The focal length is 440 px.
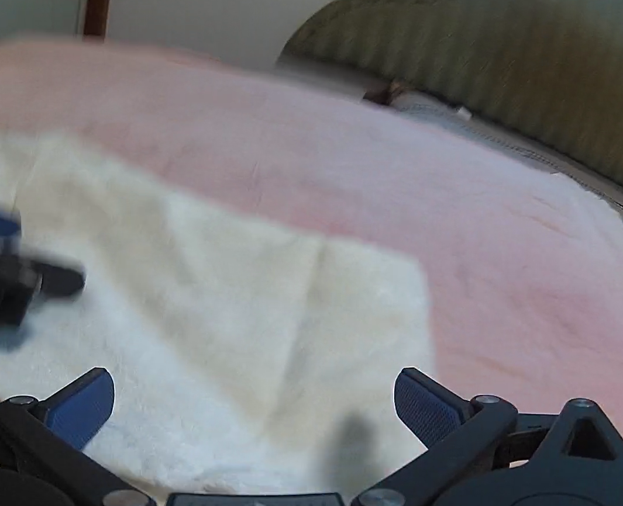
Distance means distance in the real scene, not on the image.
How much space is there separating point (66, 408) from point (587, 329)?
37.7 cm

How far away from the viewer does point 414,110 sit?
102.7 cm

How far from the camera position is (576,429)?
3.06 inches

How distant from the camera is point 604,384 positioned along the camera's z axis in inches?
10.23

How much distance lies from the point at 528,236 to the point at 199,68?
0.518 metres

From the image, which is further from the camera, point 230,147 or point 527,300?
point 230,147

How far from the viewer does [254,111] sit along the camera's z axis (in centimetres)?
51.5

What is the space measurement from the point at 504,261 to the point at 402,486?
0.352 metres

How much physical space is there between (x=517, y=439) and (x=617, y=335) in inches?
13.47

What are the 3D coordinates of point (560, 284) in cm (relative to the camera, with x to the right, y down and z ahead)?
(24.1, 2.7, 37.1)

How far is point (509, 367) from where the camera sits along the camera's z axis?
250 mm

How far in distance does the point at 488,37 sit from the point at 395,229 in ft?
3.729

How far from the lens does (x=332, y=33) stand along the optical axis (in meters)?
1.235

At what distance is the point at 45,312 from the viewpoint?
0.162 meters

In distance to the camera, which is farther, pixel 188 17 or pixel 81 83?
pixel 188 17

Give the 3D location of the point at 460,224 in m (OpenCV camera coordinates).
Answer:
(0.146, -0.029, 0.410)

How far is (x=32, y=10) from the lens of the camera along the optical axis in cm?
97.2

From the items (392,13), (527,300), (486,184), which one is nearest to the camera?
(527,300)

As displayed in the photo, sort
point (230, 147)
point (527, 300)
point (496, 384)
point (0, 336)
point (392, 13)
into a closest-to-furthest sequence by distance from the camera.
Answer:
point (0, 336)
point (496, 384)
point (527, 300)
point (230, 147)
point (392, 13)

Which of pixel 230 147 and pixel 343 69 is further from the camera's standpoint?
pixel 343 69

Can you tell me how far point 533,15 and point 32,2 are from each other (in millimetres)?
1522

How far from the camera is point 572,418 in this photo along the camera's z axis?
7.8cm

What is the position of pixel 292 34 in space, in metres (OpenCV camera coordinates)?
(-0.043, -0.697, 1.273)
